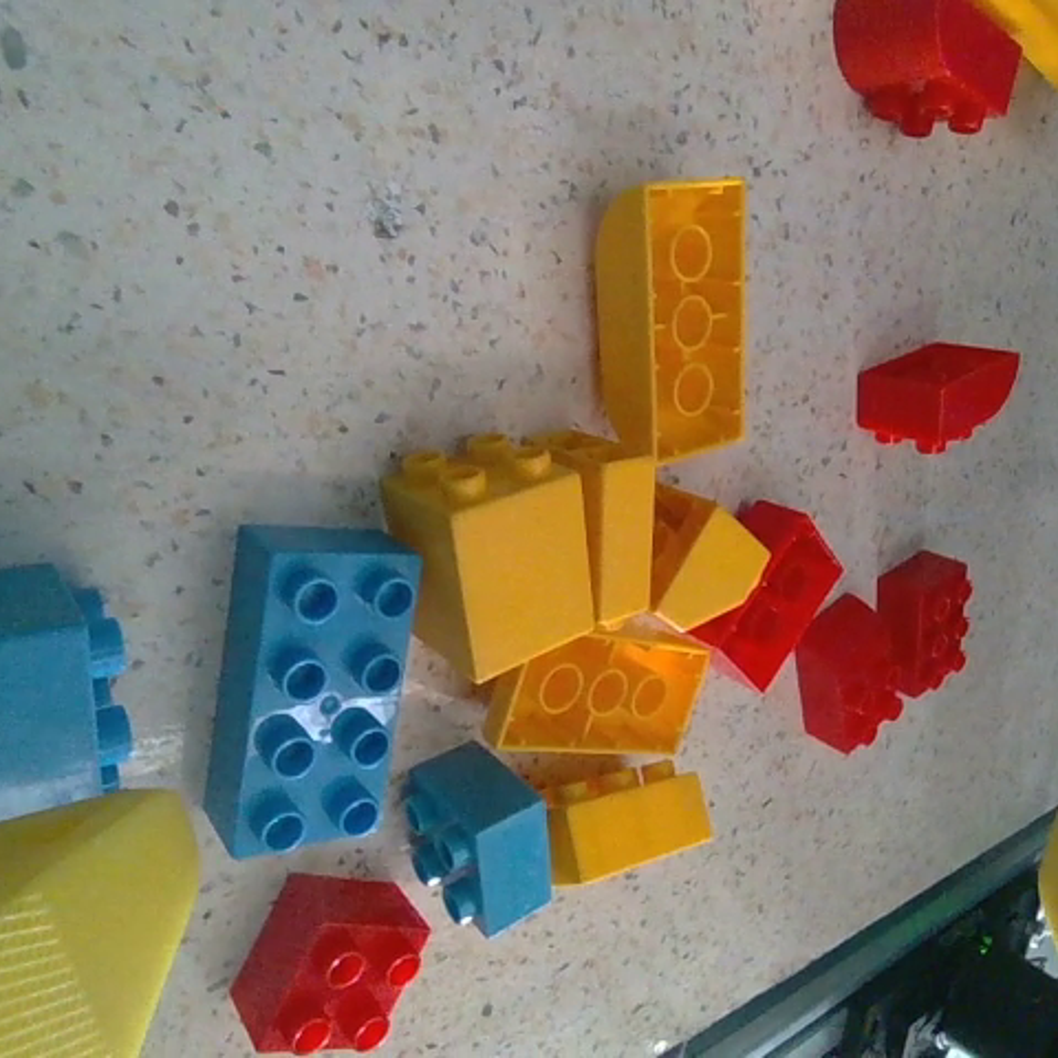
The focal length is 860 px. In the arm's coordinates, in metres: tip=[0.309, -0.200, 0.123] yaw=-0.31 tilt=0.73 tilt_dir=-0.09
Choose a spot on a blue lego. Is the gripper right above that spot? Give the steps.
Blue lego: pixel (322, 596)
Where the gripper would land: (293, 593)
Error right in the picture ≈ 0.006 m
Error up in the picture ≈ -0.001 m
Picture right, in the arm's axes = (cos(yaw), sin(yaw)) = (cos(-0.31), sin(-0.31)) = (0.952, -0.305)
Picture up, in the arm's axes = (-sin(yaw), cos(yaw)) = (0.305, 0.952)
Move = error right × picture right + error up × picture up = 0.006 × (0.952, -0.305) + (-0.001) × (0.305, 0.952) = (0.005, -0.003) m
Goal = tip + move = (0.309, -0.200) + (0.005, -0.003) = (0.314, -0.203) m
Distance to move = √(0.005² + (-0.003)²) = 0.006 m
Lined up (within 0.02 m)? 0.006 < 0.02, so yes
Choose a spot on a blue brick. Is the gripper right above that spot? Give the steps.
Blue brick: pixel (27, 651)
Where the gripper would land: (293, 593)
Error right in the picture ≈ -0.043 m
Error up in the picture ≈ 0.006 m (measured parallel to the ground, though from here the point appears below the landing spot)
Picture right, in the arm's axes = (cos(yaw), sin(yaw)) = (cos(-0.31), sin(-0.31)) = (0.952, -0.305)
Picture up, in the arm's axes = (-sin(yaw), cos(yaw)) = (0.305, 0.952)
Move = error right × picture right + error up × picture up = -0.043 × (0.952, -0.305) + 0.006 × (0.305, 0.952) = (-0.039, 0.019) m
Goal = tip + move = (0.309, -0.200) + (-0.039, 0.019) = (0.270, -0.181) m
Distance to move = √((-0.039)² + 0.019²) = 0.043 m
Lined up (within 0.02 m)? 0.043 ≥ 0.02, so no
